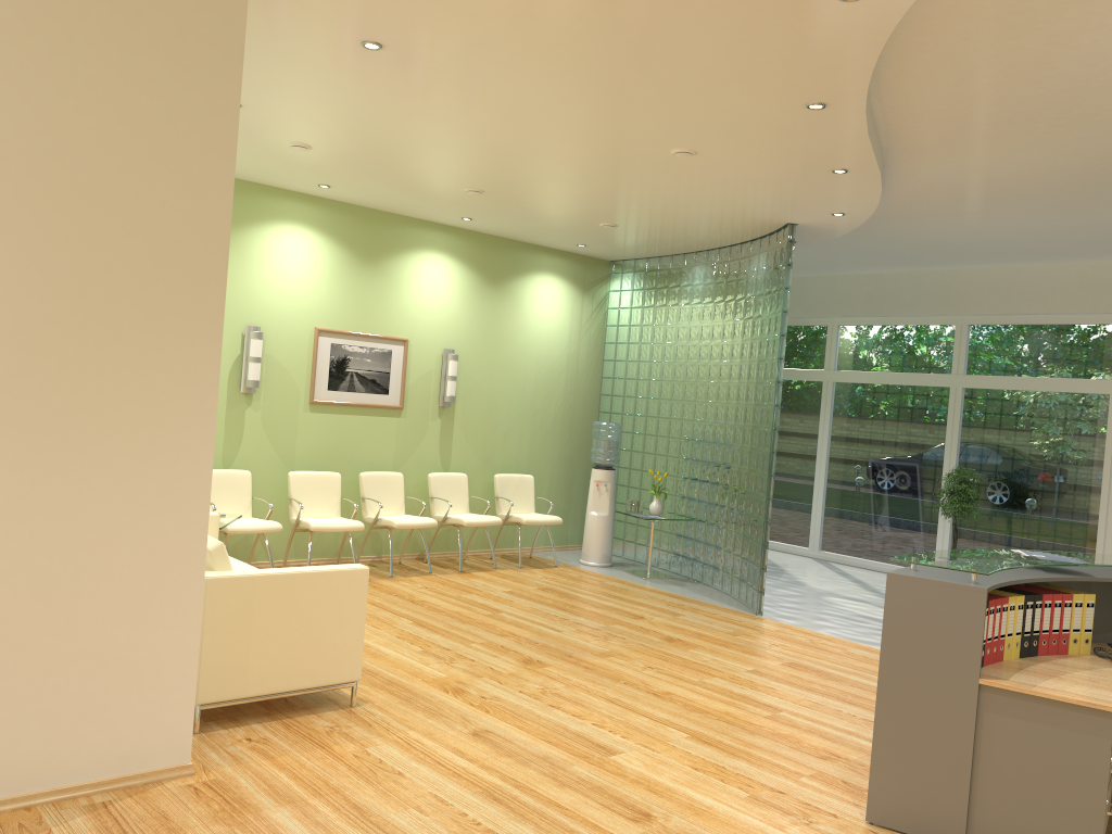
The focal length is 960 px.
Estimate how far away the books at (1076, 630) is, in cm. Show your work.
Endpoints: (1058, 584), (1078, 654)
True span: about 34.7 cm
Apparent span = sqrt((1078 - 1058)^2 + (654 - 584)^2) = 73 px
Distance = focal length * true span / apparent span = 960 * 34.7 / 73 = 456.3 cm
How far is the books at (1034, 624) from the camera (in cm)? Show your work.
Endpoints: (1029, 584), (1043, 655)
True span: about 33.7 cm
Apparent span = sqrt((1043 - 1029)^2 + (655 - 584)^2) = 72 px
Distance = focal length * true span / apparent span = 960 * 33.7 / 72 = 449.3 cm
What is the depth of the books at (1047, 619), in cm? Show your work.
Endpoints: (1038, 585), (1043, 655)
True span: about 32.9 cm
Apparent span = sqrt((1043 - 1038)^2 + (655 - 585)^2) = 70 px
Distance = focal length * true span / apparent span = 960 * 32.9 / 70 = 451.2 cm
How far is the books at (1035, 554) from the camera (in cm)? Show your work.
Endpoints: (1013, 552), (1051, 556)
True span: about 18.5 cm
Apparent span = sqrt((1051 - 1013)^2 + (556 - 552)^2) = 38 px
Distance = focal length * true span / apparent span = 960 * 18.5 / 38 = 467.4 cm
